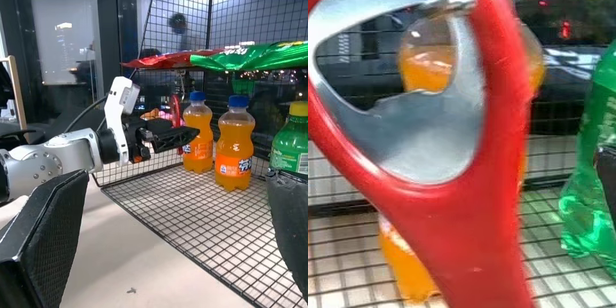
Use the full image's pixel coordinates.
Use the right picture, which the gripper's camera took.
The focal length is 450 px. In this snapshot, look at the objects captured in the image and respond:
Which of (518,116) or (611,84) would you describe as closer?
(518,116)

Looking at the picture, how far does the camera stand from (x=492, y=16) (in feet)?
0.274

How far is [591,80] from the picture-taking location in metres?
0.255

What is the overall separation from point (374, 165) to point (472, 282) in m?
0.037

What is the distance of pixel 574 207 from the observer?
288 mm

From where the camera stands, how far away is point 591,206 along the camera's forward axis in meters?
0.277

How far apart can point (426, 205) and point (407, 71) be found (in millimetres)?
119

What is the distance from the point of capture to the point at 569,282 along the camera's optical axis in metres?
0.272

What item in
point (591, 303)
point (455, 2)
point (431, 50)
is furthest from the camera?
point (591, 303)

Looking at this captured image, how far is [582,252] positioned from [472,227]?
20.9 centimetres

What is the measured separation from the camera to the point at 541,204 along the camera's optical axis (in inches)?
13.35

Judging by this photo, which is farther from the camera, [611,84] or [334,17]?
[611,84]

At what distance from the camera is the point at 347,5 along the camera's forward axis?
0.086 m

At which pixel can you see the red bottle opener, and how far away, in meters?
(475,231), 0.103 meters

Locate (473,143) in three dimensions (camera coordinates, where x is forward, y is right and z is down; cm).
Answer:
(9.7, 0.2, -0.2)

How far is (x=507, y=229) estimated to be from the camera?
0.104 m

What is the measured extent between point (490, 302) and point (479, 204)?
29mm

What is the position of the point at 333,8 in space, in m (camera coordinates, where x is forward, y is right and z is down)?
(0.086, -0.025, -0.029)
